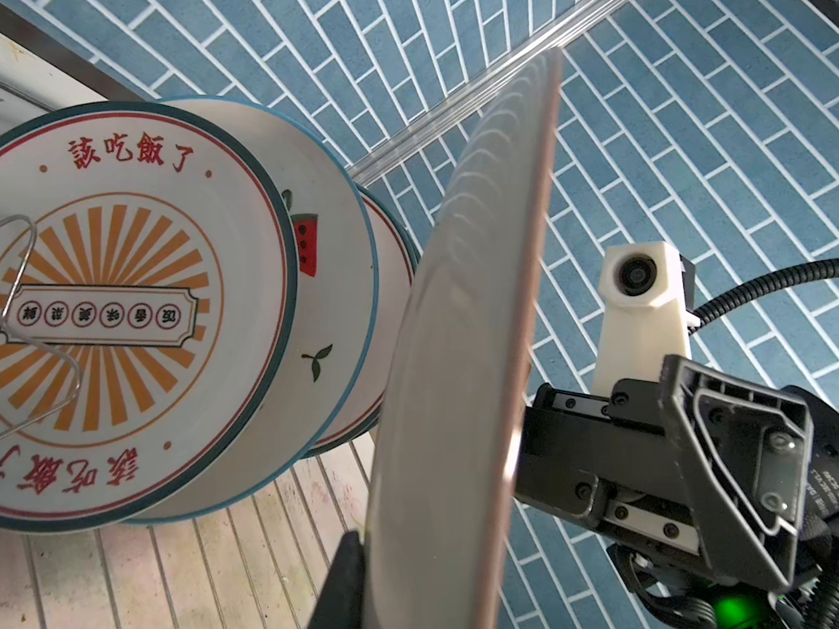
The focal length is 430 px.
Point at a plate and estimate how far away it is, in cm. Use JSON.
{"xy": [161, 273], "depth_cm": 20.5}
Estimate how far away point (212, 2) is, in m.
0.471
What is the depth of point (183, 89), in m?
0.543
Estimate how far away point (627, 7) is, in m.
0.725
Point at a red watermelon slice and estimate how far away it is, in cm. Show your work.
Pixel: (311, 262)
Endpoints: (304, 214), (306, 274)
Size in the image = sqrt((306 - 304)^2 + (274 - 214)^2) = 60 px
Physical size ≈ 3.1 cm
Depth = focal length * physical size / size in the image = 430 * 3.1 / 60 = 22.2 cm
